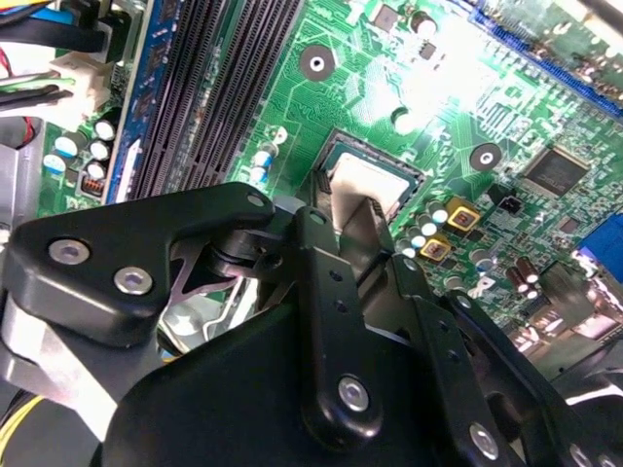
- Less than 76 millimeters between the lens and pixel <280, 29>?
- No.
- Compute the depth of pixel <425, 272> in camera coordinates. Tell me briefly.
- Somewhere near 186 millimeters.
- Looking at this photo, what's the depth of pixel <441, 430>? Tell me briefly.
- Around 68 millimeters.
- Between pixel <280, 29> and pixel <477, 401>, what's the distance? Tell me briefly.
- Around 117 millimeters, point to point.
- From pixel <447, 339>, how far is pixel <74, 424>? Tell me briefly.
- approx 230 millimeters
- how far is it pixel <441, 430> to pixel <425, 272>
Tell me briefly.
- Approximately 123 millimeters.
- From the camera, how far is pixel <74, 424>? Answer in a sentence.
- The depth is 221 millimeters.
- Which is farther away in this picture, pixel <477, 401> or pixel <326, 226>? Answer in a sentence.
- Pixel <326, 226> is the more distant one.
